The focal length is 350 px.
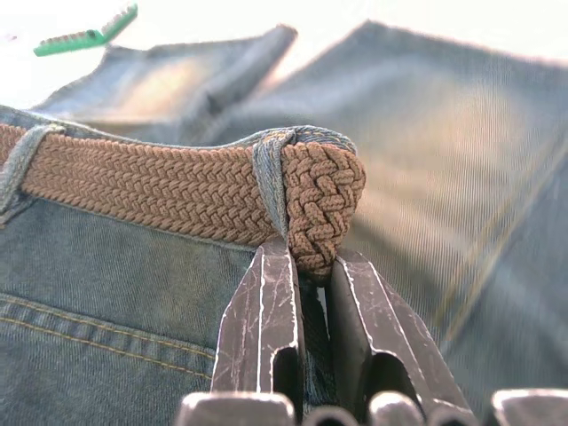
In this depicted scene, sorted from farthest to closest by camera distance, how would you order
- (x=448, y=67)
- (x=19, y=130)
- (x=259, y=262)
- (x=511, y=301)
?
(x=448, y=67)
(x=19, y=130)
(x=511, y=301)
(x=259, y=262)

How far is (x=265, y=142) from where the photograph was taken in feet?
0.34

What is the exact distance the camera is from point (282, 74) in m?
0.29

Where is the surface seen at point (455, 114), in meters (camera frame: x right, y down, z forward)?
(0.104, -0.059, 0.213)

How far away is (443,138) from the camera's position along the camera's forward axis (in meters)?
0.20

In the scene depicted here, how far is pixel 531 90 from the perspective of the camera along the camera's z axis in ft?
0.69

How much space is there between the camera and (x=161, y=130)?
27.4cm

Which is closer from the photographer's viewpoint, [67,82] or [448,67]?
[448,67]

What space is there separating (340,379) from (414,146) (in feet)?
0.54

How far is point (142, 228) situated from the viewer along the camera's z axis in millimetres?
132

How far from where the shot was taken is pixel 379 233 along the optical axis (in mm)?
170

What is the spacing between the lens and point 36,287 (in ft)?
0.43

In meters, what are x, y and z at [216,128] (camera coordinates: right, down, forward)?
(-0.051, -0.060, 0.255)

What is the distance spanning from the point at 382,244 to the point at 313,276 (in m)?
0.09

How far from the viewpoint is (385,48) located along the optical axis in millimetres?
274

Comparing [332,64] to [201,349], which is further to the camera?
[332,64]

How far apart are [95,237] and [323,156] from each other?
98 millimetres

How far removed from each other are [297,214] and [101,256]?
0.281ft

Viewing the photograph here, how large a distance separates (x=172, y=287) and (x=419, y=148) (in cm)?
15.5

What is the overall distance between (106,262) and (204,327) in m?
0.05

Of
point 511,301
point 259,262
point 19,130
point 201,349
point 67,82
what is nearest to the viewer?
point 259,262

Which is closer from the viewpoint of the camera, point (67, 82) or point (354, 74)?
point (354, 74)

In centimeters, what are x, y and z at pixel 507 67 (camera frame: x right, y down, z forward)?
(14.8, -9.5, 23.0)
